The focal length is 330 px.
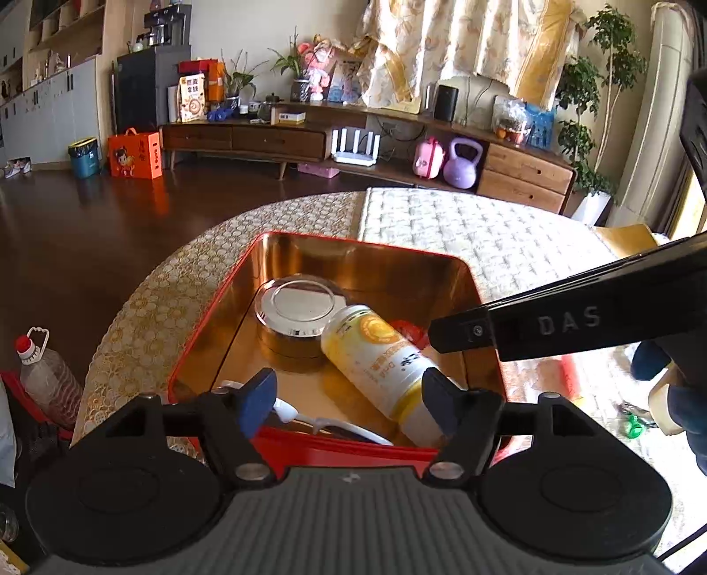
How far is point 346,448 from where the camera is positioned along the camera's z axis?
13.7 centimetres

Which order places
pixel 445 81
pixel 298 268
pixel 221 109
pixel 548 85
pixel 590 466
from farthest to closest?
pixel 221 109
pixel 445 81
pixel 548 85
pixel 298 268
pixel 590 466

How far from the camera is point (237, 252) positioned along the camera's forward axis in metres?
0.37

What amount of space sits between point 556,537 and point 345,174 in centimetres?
213.8

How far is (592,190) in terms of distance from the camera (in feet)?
4.47

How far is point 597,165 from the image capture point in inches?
54.65

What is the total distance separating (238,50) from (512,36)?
5.492 ft

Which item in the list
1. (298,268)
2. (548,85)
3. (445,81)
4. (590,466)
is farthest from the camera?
(445,81)

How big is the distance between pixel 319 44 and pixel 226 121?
2.341 ft

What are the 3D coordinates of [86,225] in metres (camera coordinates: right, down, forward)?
(-1.414, -0.371, 1.330)

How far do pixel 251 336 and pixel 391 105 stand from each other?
179.0cm

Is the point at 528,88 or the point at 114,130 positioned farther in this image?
the point at 114,130

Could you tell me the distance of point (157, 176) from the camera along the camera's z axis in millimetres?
1816

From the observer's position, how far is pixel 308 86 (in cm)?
160.7

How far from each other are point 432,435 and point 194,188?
1.94m

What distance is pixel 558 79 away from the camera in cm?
121.0

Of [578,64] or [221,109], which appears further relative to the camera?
[221,109]

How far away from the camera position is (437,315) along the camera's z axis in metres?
0.30

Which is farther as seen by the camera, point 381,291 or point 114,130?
point 114,130

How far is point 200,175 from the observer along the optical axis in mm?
1867

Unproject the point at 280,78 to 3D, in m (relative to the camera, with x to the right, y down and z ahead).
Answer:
(-0.435, -1.351, 1.713)

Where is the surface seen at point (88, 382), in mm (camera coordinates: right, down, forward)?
(-217, 72, 204)

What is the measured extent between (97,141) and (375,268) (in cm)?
280.4
